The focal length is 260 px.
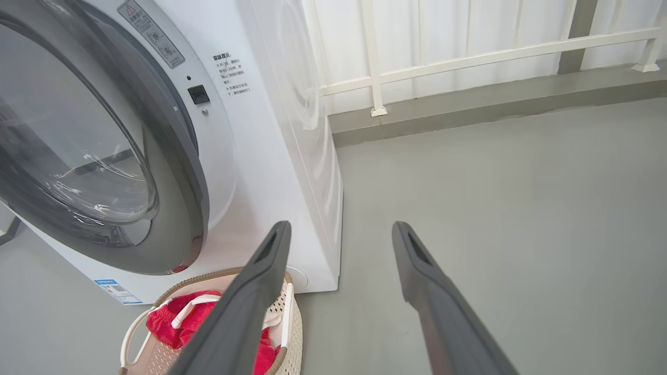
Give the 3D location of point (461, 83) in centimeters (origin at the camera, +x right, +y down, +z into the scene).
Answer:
(60.9, -48.2, 119.4)

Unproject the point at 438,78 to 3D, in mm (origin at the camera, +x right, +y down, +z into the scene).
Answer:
(498, -501, 1191)

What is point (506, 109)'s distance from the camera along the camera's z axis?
1.001m

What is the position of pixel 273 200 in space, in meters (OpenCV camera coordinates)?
(-0.095, 0.025, 0.417)

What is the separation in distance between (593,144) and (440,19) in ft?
2.327

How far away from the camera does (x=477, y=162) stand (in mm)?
827

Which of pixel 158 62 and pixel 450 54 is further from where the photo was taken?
pixel 450 54

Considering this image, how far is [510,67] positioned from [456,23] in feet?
1.148

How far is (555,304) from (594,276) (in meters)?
0.106

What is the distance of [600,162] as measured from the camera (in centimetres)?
68.7

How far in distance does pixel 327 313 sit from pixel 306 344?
0.231 ft

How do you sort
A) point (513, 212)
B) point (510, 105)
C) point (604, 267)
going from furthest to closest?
point (510, 105), point (513, 212), point (604, 267)

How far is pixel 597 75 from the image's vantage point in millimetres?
1005

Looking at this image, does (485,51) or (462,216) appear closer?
(462,216)

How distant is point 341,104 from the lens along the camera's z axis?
4.009ft

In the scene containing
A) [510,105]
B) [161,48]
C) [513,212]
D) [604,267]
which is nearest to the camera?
[161,48]

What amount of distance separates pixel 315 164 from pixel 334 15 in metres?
0.826

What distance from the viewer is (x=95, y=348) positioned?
603mm

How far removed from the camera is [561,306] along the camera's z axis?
437mm

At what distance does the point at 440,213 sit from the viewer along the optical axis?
0.690 metres

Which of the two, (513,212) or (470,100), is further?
(470,100)

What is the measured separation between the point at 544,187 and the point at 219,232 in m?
0.806

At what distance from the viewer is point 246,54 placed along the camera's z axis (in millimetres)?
295
